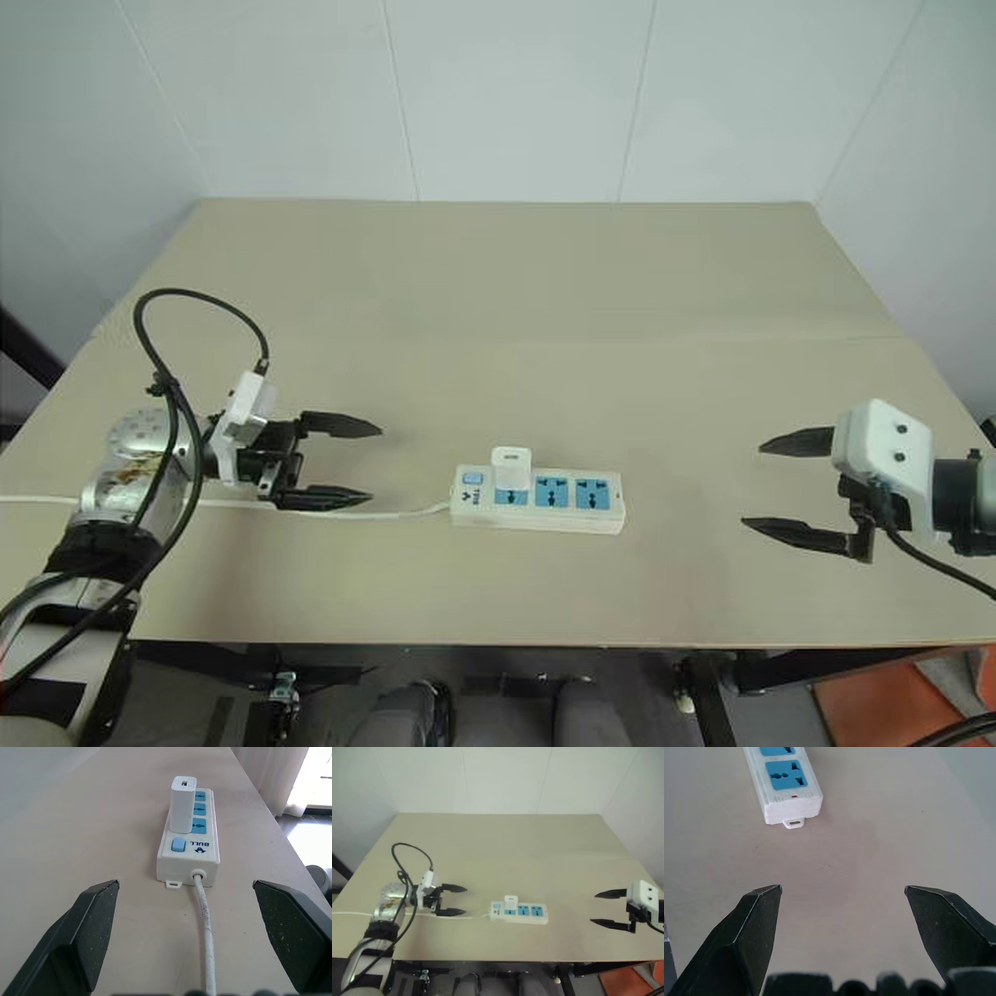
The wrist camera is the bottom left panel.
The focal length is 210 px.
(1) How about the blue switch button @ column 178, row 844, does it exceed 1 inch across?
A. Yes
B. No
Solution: B. No
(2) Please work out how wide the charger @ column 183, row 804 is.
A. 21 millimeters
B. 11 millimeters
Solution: A. 21 millimeters
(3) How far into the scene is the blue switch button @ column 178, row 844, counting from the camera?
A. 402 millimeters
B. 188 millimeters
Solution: B. 188 millimeters
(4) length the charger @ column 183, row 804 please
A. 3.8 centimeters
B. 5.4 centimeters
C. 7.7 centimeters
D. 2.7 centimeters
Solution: B. 5.4 centimeters
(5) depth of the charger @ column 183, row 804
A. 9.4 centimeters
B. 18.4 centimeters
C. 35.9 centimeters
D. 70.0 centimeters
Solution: B. 18.4 centimeters
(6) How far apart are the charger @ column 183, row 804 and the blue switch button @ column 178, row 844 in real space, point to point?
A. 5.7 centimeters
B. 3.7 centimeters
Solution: B. 3.7 centimeters
